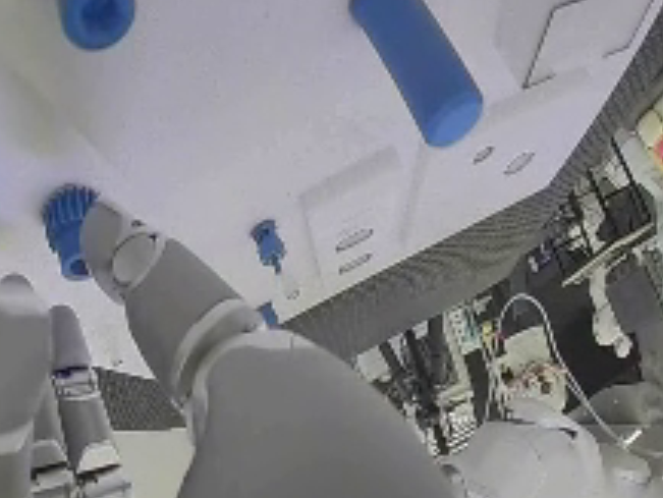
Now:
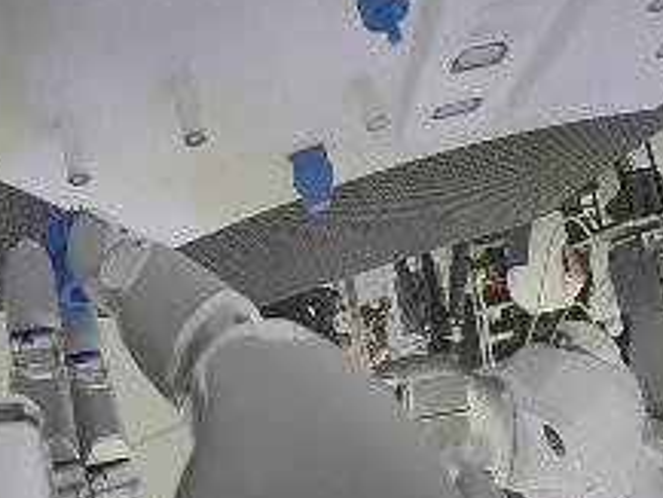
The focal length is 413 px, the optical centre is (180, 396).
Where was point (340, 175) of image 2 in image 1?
[291, 315]
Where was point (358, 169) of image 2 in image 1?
[304, 308]
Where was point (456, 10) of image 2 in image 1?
[325, 226]
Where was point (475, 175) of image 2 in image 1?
[409, 280]
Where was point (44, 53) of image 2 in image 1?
[90, 307]
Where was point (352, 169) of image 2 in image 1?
[298, 309]
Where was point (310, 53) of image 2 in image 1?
[241, 270]
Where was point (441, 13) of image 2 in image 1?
[316, 231]
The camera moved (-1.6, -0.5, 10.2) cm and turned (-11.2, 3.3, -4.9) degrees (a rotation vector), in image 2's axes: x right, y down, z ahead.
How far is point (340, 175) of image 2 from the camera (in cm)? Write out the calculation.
Same point in image 1: (291, 315)
Lens distortion: too large to triangulate
Estimated depth ≈ 22.8 cm
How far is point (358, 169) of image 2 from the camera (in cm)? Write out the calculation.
Same point in image 1: (304, 308)
Lens distortion: too large to triangulate
Estimated depth ≈ 22.3 cm
